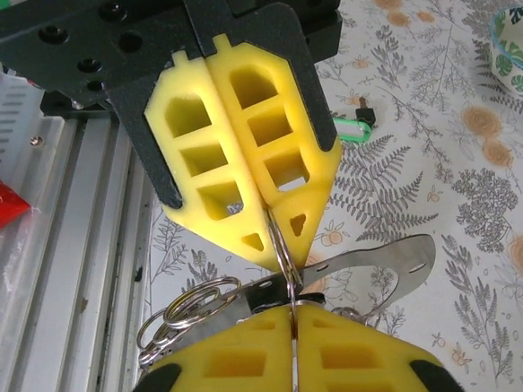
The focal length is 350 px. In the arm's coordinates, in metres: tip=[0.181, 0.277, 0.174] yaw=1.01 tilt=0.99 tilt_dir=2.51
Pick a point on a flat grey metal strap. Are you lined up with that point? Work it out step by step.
Flat grey metal strap: at (395, 260)
Spot straight below the gripper: (268, 371)
Gap right in the image ≈ 0.044 m
Gap up in the image ≈ 0.029 m
Image right, in the arm's axes = (cos(yaw), sin(yaw)) = (cos(1.01), sin(1.01)) = (0.532, 0.847)
Image up, in the arm's axes = (-sin(yaw), cos(yaw)) = (-0.847, 0.532)
Move = gap right × image right + gap up × image up = 0.044 × (0.532, 0.847) + 0.029 × (-0.847, 0.532) = (-0.001, 0.053) m
New position = tip + move = (0.181, 0.277) + (-0.001, 0.053) = (0.180, 0.330) m
Distance to move = √((-0.001)² + 0.053²) = 0.053 m
Lined up (within 0.02 m)? 0.053 ≥ 0.02, so no
